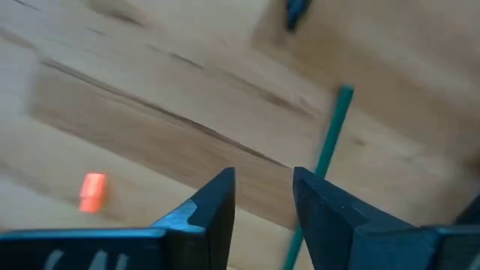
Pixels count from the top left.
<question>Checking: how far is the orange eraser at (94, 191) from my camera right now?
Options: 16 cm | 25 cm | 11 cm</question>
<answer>16 cm</answer>
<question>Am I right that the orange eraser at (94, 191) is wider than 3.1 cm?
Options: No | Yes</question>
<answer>No</answer>
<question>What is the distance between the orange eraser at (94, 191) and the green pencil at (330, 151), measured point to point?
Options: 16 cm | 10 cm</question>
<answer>16 cm</answer>
